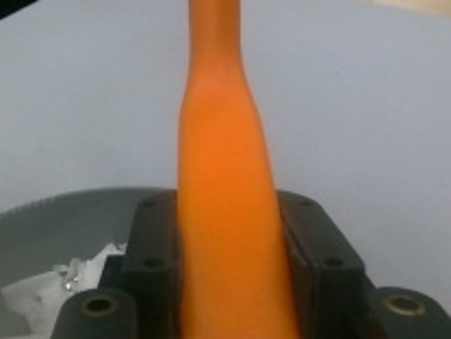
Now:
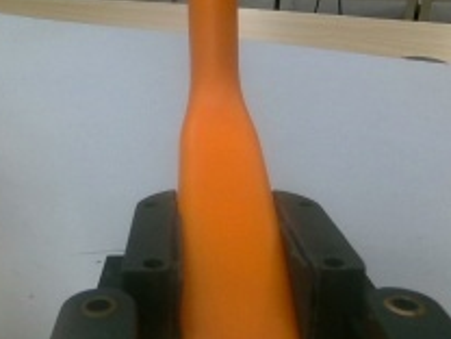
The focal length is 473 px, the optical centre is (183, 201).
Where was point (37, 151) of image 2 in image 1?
[327, 172]
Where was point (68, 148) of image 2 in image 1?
[371, 178]
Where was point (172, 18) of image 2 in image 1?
out of view
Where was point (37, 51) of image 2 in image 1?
[297, 27]
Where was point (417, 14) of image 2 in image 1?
out of view
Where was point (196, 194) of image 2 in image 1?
moved
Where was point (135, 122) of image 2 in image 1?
out of view
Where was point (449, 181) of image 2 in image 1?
out of view
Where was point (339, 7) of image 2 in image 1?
out of view
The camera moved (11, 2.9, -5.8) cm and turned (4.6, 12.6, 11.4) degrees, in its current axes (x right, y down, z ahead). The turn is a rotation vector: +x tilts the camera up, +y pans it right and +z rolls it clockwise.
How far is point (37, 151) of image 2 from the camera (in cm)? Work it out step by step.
Match in image 1: (327, 172)
Lens distortion: small
Without the rotation = (327, 172) rotated by (-4.6, -12.6, -11.4) degrees = (215, 194)
Shift in x = 215 - 37 = 178 px
Pixels from centre = 215 - 183 = 32 px
Depth = (focal length × move right - pixels from centre × move ahead) / shift = (473 × 11 - 32 × (-5.8)) / 178 = (5203 - (-185.6)) / 178 = 5388.6 / 178 = 30.3 cm
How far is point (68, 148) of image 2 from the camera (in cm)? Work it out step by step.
Match in image 1: (371, 178)
Lens distortion: small
Without the rotation = (371, 178) rotated by (-4.6, -12.6, -11.4) degrees = (255, 192)
Shift in x = 255 - 68 = 187 px
Pixels from centre = 255 - 183 = 72 px
Depth = (focal length × move right - pixels from centre × move ahead) / shift = (473 × 11 - 72 × (-5.8)) / 187 = (5203 - (-417.6)) / 187 = 5620.6 / 187 = 30.1 cm
